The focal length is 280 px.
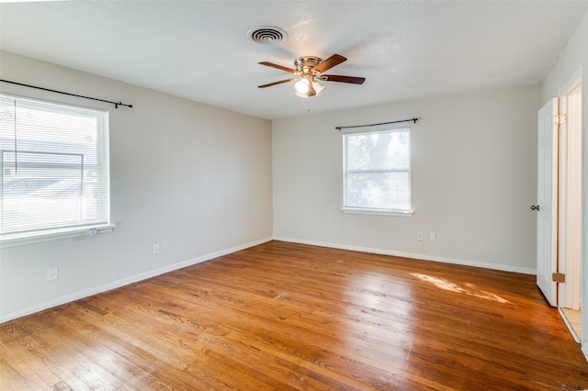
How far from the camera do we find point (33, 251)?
8.96ft

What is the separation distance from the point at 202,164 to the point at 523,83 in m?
4.50

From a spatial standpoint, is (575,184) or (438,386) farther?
(575,184)

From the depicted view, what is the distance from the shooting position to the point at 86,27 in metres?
2.20

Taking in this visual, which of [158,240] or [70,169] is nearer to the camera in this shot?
[70,169]

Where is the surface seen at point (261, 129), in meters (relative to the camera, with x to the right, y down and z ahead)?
(-0.64, -1.30, 5.58)

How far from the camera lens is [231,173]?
4934 millimetres

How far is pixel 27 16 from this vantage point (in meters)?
2.07

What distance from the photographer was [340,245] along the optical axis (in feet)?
16.9

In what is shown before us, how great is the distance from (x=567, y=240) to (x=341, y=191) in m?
3.04

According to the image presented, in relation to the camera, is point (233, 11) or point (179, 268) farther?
point (179, 268)

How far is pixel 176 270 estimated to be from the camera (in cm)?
400

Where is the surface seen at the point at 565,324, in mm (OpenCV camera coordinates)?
(2284, 1086, 2379)

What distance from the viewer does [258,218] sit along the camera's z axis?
18.3 feet

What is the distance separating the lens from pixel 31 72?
8.94ft

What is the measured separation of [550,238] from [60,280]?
4.90 metres

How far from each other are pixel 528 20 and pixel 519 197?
2.43 meters

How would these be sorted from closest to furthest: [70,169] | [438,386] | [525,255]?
[438,386], [70,169], [525,255]

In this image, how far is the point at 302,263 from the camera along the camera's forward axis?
167 inches

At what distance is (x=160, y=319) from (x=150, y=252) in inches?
55.9

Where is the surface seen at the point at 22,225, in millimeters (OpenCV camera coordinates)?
(-2594, 285, 2701)

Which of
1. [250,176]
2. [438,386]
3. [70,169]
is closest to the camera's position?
[438,386]

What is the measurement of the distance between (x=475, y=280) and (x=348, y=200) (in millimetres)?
2245
